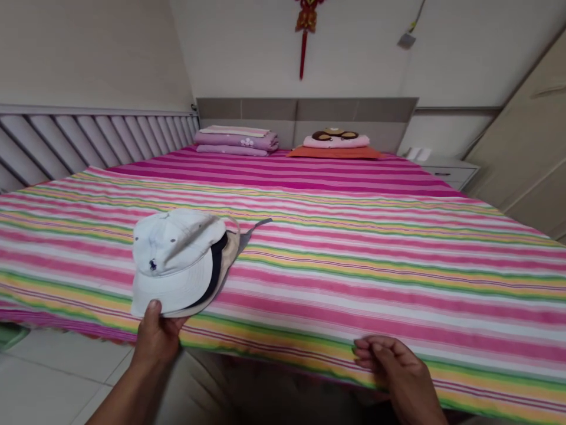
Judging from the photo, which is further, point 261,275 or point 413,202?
point 413,202

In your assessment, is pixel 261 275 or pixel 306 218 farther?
pixel 306 218

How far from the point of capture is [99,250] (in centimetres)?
47.3

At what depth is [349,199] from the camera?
2.695ft

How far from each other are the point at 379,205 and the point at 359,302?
0.53m

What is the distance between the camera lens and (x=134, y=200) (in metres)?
0.73

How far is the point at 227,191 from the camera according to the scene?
0.83m

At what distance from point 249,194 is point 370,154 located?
1199 mm

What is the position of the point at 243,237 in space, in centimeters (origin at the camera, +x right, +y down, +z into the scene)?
(-11.9, 9.8, 54.5)

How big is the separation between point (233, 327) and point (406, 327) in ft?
1.03

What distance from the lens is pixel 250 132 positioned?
4.970 ft

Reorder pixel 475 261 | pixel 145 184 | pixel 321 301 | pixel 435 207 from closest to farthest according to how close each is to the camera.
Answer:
pixel 321 301 < pixel 475 261 < pixel 435 207 < pixel 145 184

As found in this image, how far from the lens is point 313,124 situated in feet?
5.88

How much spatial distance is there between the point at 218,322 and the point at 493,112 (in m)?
2.67

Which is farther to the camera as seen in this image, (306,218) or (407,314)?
(306,218)

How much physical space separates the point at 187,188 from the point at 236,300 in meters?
0.73

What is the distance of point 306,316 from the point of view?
34.3cm

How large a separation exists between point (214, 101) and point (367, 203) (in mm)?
1952

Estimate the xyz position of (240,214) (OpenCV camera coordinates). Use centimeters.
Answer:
(-15.5, 1.0, 66.1)

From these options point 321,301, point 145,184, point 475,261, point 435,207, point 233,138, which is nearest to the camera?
point 321,301

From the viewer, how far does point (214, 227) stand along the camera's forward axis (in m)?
0.41

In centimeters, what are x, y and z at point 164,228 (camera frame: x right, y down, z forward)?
(-21.2, 3.9, 31.9)

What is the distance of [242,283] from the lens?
40.3cm
